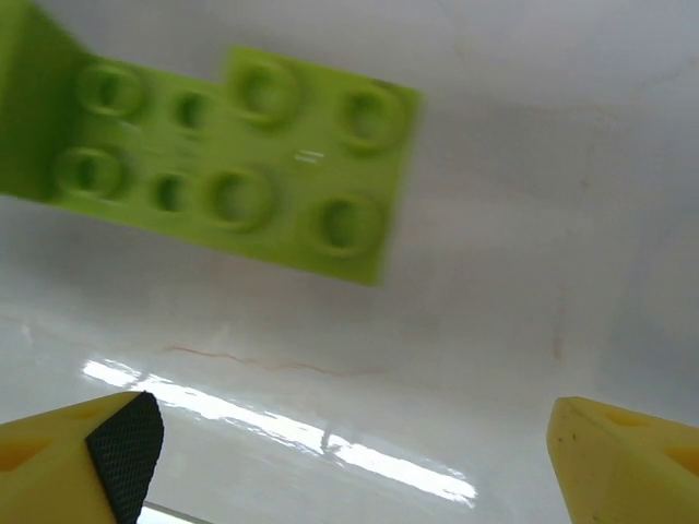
Tell me how far into the scene the green toy block at x=240, y=164 sits, measured from the camera. Report lengths in mm. Format: JSON -> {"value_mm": 82}
Length of the straight line joining the point at x=295, y=299 and the point at x=202, y=20, in mm? Format: JSON -> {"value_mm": 132}
What's the z-distance of the point at x=295, y=299 from the camera, in mm? Format: JSON -> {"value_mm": 188}
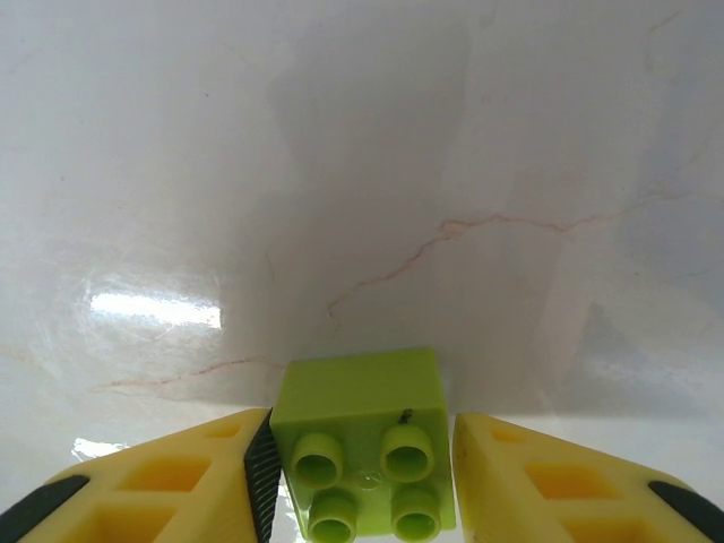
Tell me how far into the scene the point at x=205, y=428 sits, measured from the camera. Report lengths in mm. Format: JSON -> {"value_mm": 80}
Length of the straight line joining the point at x=205, y=428 and the small square lime-green brick at x=362, y=390, in mm? Format: JSON -> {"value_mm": 29}
What's the z-distance of the small square lime-green brick at x=362, y=390 from the camera, in mm? Format: JSON -> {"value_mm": 84}
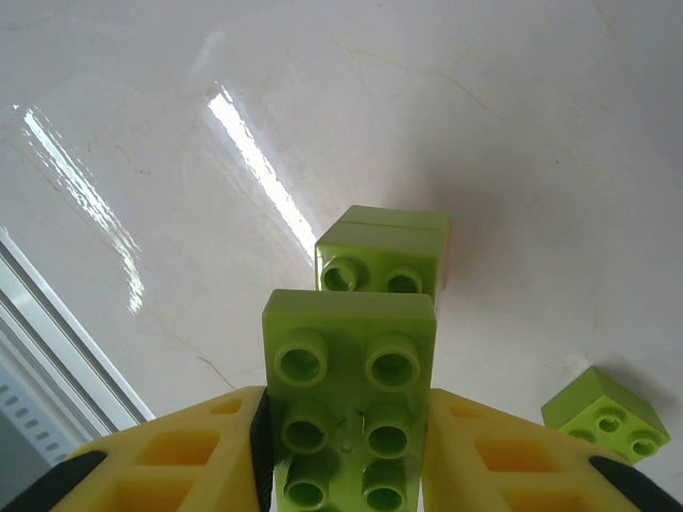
Tell me how far into the scene the point at x=670, y=297 sits, measured from the camera. Report lengths in mm. Format: JSON -> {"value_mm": 163}
Length of the straight line joining the point at x=290, y=46 and the point at x=303, y=308, in mm? Format: JSON -> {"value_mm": 126}
What's the z-distance of the partly built carrot at x=383, y=250 from the camera, in mm? Format: JSON -> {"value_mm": 107}
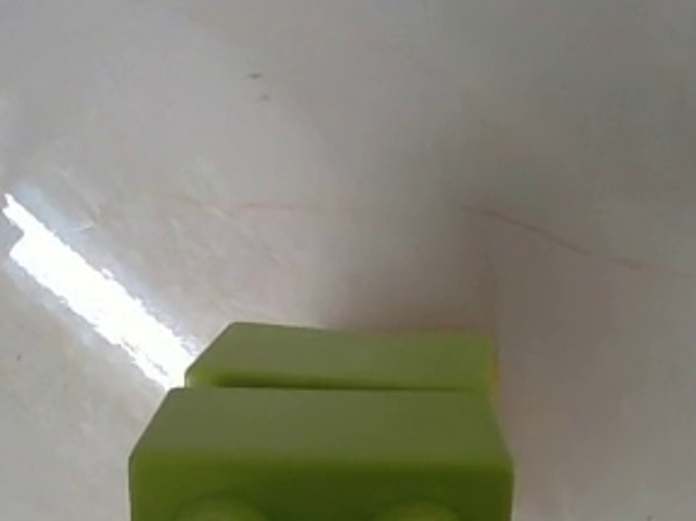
Tell me how far into the scene the point at x=187, y=481 sits, measured from the camera. Report lengths in mm. Format: JSON -> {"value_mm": 77}
Length of the straight line joining the point at x=221, y=262 and the point at x=267, y=30, in mm? Format: JSON -> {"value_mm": 37}
What's the z-distance of the point at x=597, y=30 from the camera, in mm? Format: JSON -> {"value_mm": 138}
